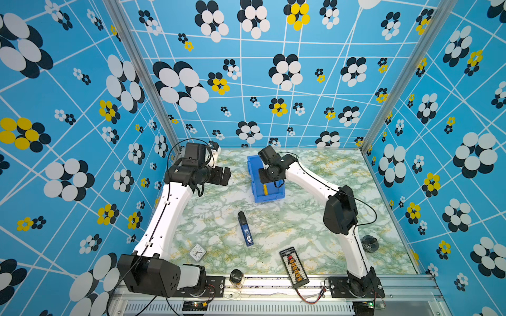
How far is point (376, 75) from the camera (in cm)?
90.5
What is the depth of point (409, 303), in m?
0.75
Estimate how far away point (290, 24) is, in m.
0.77
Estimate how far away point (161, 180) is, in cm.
109.1
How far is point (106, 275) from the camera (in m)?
0.70
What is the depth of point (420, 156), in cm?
83.1
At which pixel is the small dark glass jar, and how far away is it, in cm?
(236, 277), 67.8 cm
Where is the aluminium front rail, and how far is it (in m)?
(304, 295), 0.735 m
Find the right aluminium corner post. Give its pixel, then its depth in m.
(446, 8), 0.687 m
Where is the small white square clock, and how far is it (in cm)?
(197, 252), 81.5 cm
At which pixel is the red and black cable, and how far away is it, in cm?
(324, 290), 73.8 cm
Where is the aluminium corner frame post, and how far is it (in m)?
(113, 6), 0.690 m
